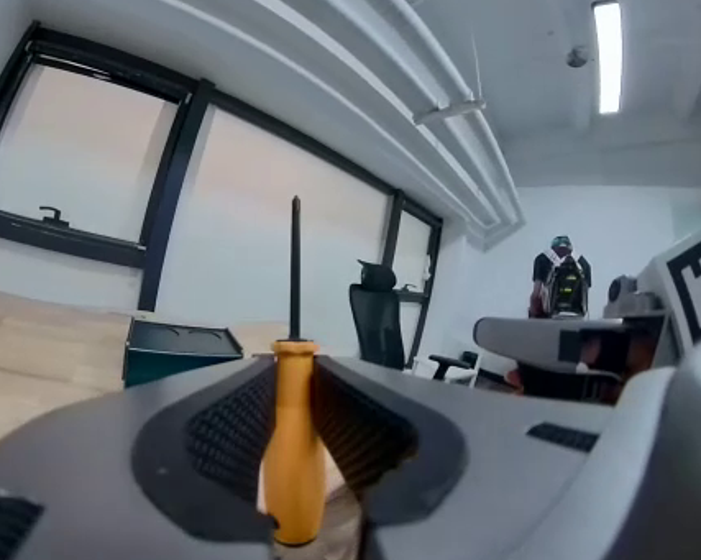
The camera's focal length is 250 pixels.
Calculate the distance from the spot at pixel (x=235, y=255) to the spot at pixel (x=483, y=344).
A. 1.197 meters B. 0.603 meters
A.
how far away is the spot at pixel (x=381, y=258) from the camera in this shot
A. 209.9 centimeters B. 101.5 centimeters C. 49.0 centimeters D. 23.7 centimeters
A.
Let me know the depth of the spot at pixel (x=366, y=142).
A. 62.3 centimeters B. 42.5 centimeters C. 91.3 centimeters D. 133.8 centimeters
D.
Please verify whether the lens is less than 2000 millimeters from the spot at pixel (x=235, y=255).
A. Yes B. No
A.
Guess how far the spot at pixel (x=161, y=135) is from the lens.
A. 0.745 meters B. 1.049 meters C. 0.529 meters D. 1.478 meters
A.
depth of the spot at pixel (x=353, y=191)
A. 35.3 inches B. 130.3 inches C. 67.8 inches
C.
